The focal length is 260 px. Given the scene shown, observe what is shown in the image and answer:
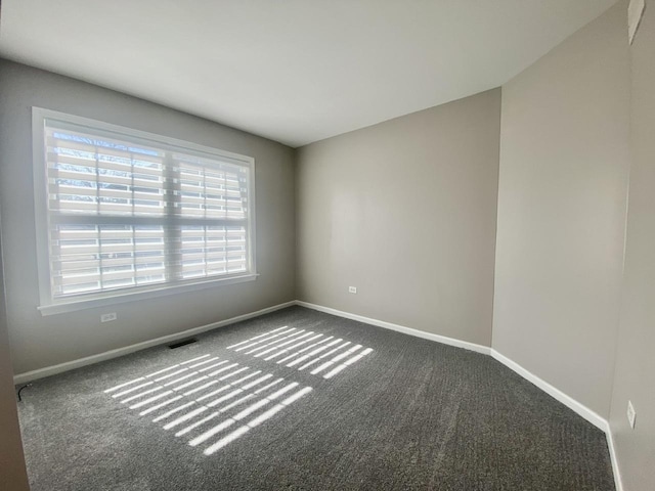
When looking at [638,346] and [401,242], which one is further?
[401,242]

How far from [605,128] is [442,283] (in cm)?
187

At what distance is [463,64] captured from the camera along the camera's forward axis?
225 cm

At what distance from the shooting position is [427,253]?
314cm

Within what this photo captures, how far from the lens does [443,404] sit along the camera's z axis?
1.97 m

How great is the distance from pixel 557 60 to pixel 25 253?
4704 millimetres

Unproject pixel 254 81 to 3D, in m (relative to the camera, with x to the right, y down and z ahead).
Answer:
(-0.71, -1.59, 2.48)

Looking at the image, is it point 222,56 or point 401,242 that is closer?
point 222,56

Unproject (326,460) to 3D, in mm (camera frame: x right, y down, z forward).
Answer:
(-3, 1253, 1489)

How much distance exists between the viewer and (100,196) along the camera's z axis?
2.57m

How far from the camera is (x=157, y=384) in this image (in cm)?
225

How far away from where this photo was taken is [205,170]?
3408 mm

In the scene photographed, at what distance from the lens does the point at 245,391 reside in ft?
7.05

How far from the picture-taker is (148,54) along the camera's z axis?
209 cm

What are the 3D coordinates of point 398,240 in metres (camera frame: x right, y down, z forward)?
(0.94, -0.06, 3.38)

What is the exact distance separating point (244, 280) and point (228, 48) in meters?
2.82

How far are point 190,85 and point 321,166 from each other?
2080 millimetres

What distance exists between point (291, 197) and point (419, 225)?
2298mm

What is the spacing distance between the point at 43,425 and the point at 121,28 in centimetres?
281

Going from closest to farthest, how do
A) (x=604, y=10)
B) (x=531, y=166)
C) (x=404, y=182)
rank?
(x=604, y=10) → (x=531, y=166) → (x=404, y=182)

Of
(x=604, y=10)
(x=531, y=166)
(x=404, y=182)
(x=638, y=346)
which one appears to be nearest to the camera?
(x=638, y=346)

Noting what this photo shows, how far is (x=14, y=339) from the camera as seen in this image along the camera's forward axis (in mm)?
2180

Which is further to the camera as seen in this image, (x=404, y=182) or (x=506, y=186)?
(x=404, y=182)
